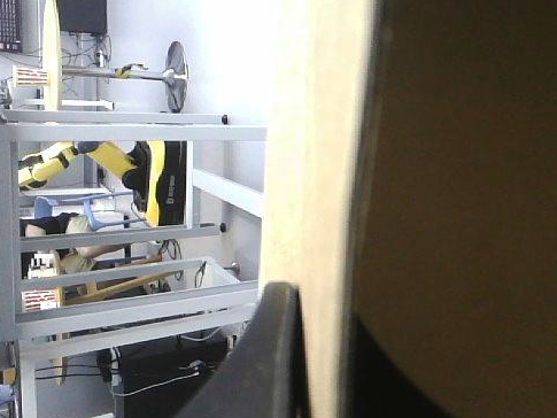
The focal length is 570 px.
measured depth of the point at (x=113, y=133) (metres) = 1.35
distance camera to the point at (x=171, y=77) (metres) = 2.64
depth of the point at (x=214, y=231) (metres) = 2.33
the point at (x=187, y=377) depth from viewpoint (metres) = 2.37
